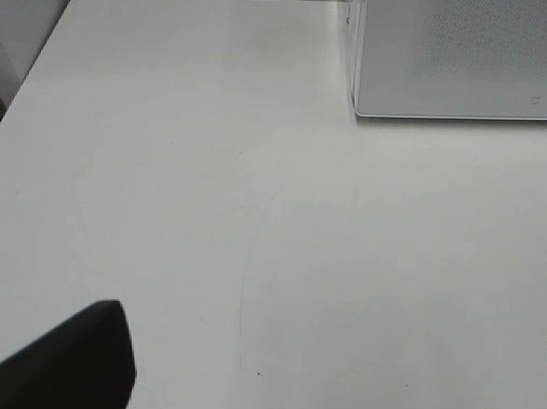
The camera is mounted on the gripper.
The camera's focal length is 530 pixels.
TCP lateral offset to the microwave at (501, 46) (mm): 148 to the right
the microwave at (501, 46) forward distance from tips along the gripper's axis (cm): 40
